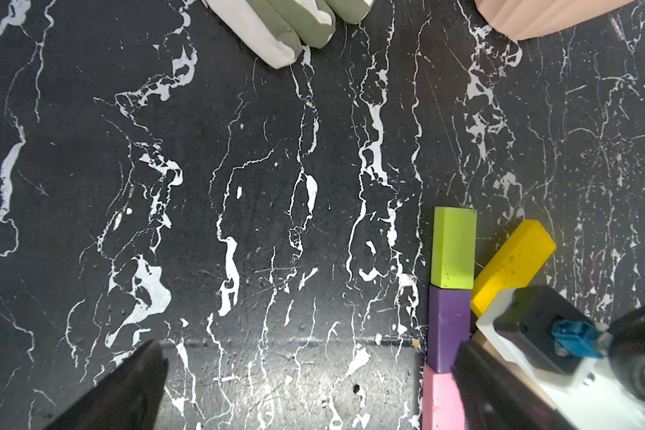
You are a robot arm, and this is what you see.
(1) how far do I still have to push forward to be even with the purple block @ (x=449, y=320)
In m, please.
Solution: The purple block @ (x=449, y=320): 0.103 meters.
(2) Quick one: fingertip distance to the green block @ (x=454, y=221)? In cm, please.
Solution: 18.5 centimeters.
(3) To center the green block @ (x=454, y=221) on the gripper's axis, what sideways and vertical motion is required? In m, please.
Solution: The in-plane displacement from the gripper axis to the green block @ (x=454, y=221) amounts to 0.113 meters right and 0.040 meters down.
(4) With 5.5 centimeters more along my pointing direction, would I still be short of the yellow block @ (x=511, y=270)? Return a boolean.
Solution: true
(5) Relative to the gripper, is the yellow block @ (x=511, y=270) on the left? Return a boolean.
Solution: false
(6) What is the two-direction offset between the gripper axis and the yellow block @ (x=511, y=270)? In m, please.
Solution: In gripper coordinates, pointing the fingers straight at the yellow block @ (x=511, y=270) calls for a shift of 0.164 meters right and 0.080 meters down.
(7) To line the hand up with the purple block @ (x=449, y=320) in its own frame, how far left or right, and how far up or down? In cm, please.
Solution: It's 10.6 centimeters right and 10.3 centimeters down in the gripper's frame.
